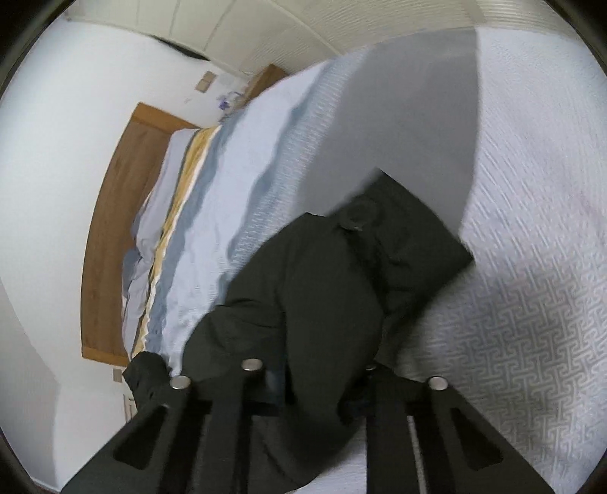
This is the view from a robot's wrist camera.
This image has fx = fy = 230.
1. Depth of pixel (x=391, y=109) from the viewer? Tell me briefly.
About 6.5 in from the camera.
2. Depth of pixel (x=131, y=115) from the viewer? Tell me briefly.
About 35.8 in from the camera.
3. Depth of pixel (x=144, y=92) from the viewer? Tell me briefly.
About 35.6 in from the camera.
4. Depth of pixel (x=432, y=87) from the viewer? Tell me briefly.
About 5.4 in from the camera.
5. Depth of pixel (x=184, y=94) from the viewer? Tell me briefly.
About 42.6 in from the camera.
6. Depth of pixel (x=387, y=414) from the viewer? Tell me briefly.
About 2.1 in from the camera.
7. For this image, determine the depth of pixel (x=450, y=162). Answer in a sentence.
It's about 4.7 in away.
